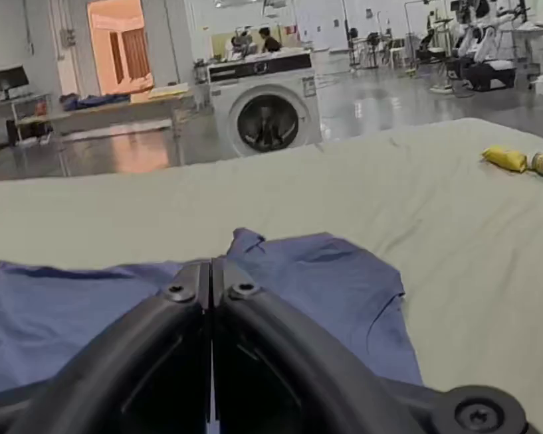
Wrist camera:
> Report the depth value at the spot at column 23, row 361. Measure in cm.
40
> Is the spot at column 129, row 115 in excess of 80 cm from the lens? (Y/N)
Y
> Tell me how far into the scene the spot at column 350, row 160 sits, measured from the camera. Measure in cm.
100
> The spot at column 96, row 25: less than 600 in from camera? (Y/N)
Y
